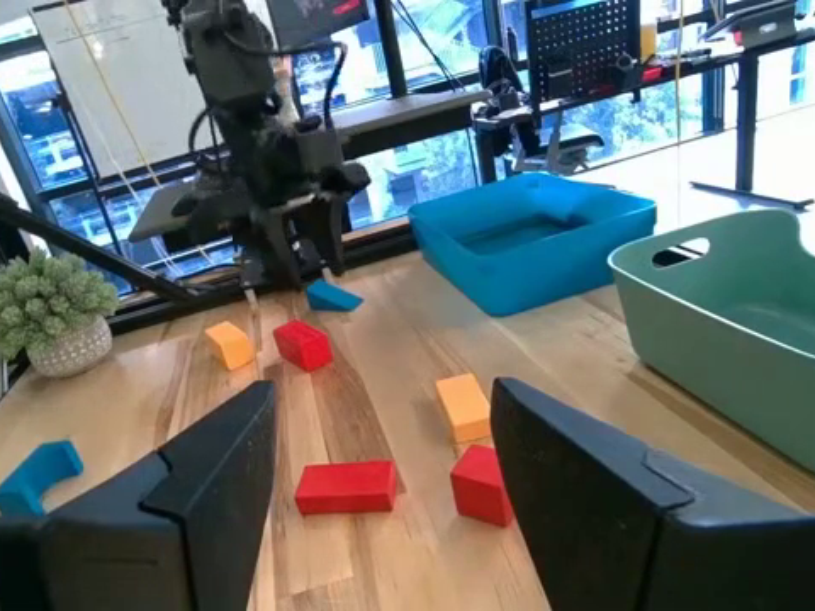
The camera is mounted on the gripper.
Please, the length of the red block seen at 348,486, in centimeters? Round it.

6 cm

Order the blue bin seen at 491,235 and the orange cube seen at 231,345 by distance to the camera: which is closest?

The orange cube

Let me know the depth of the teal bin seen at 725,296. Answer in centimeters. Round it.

42 cm

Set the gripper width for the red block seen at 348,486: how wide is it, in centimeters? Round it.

3 cm

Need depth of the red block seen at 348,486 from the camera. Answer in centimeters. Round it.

34 cm

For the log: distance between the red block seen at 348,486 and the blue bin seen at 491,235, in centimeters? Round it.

50 cm

